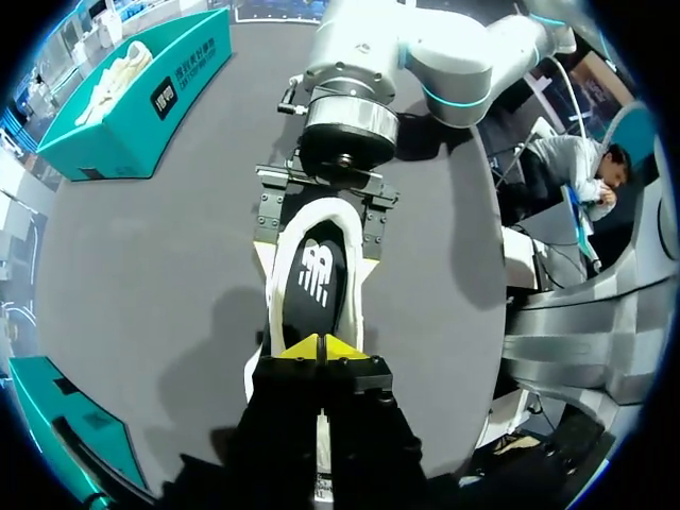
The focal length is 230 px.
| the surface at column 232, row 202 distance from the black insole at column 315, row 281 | 0.155 m |
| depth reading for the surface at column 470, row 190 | 0.342 m |
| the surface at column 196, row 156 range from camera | 0.268 m |
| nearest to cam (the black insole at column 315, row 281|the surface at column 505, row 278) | the black insole at column 315, row 281 |
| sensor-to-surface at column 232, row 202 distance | 0.264 m |
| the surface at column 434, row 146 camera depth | 0.349 m |
